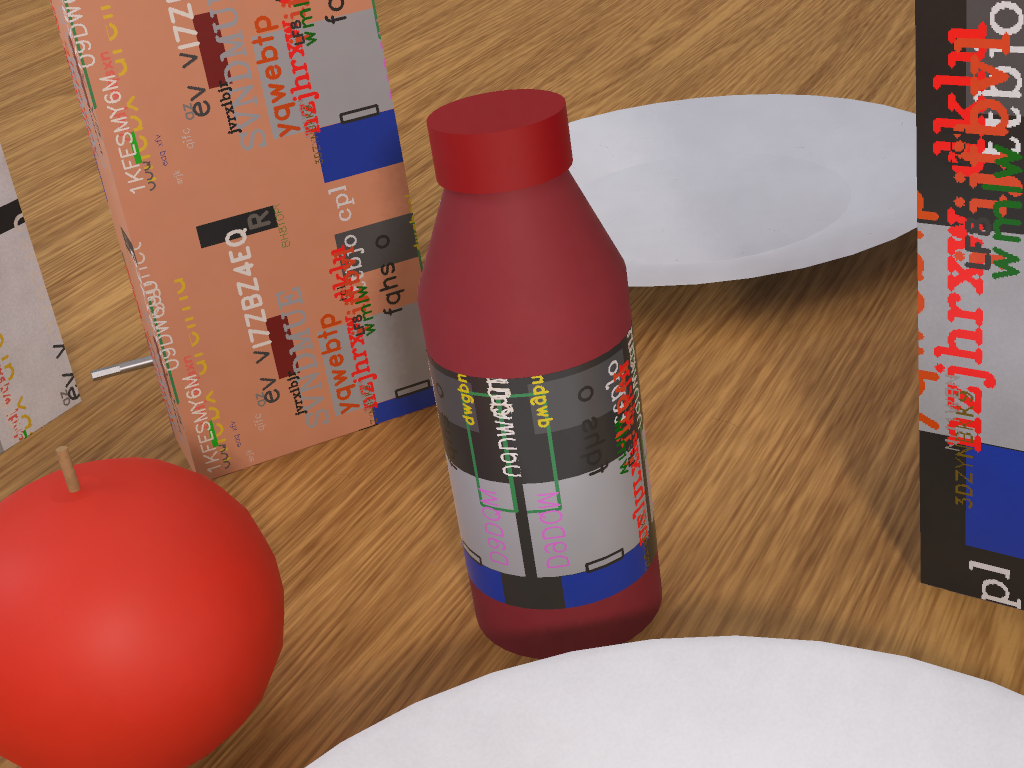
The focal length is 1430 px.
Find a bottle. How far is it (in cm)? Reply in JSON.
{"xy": [536, 383], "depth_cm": 30.9}
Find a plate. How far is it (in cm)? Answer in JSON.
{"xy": [746, 183], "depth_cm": 59.6}
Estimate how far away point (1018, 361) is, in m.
0.307
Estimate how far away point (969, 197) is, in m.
0.297
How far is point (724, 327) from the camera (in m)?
0.490
